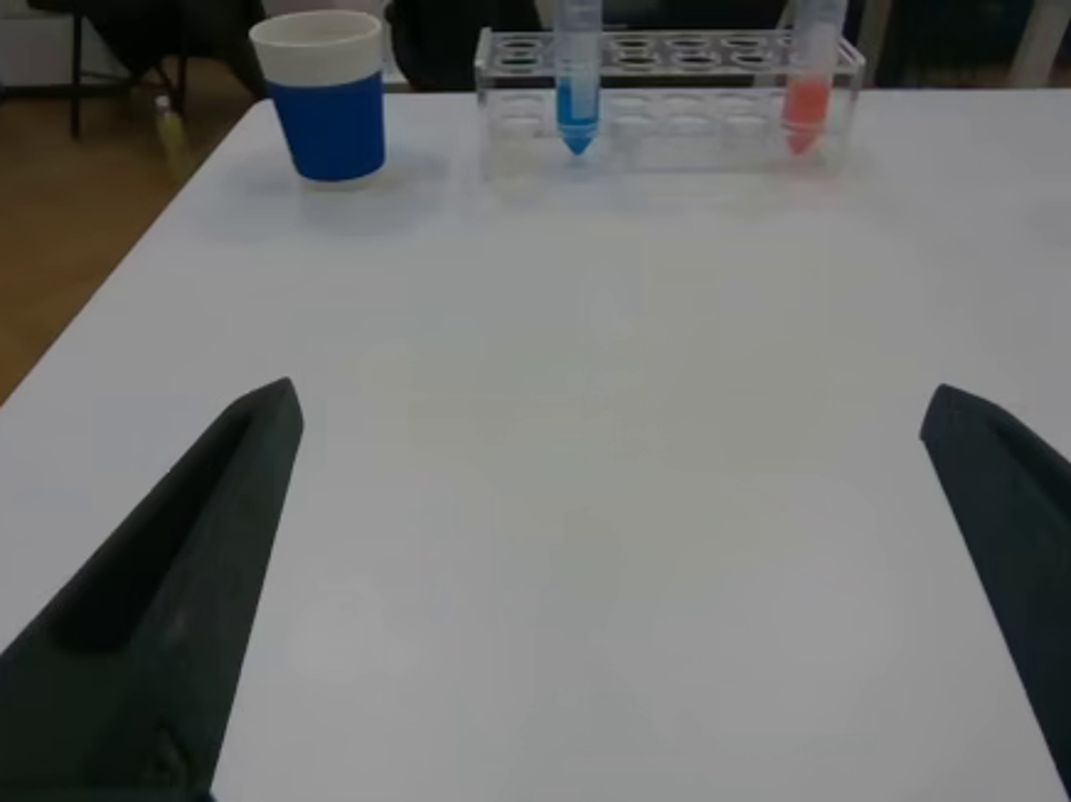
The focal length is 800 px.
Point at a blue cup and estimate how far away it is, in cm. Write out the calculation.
Location: (321, 47)
Opposite edges: (270, 99), (383, 92)
Size in pixels = sqrt((383 - 270)**2 + (99 - 92)**2) = 113 px
Physical size ~ 6.6 cm
Depth = focal length * physical size / size in pixels = 800 * 6.6 / 113 = 46.7 cm
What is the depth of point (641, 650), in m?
0.258
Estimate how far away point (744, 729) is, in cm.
23.7
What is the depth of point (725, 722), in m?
0.239
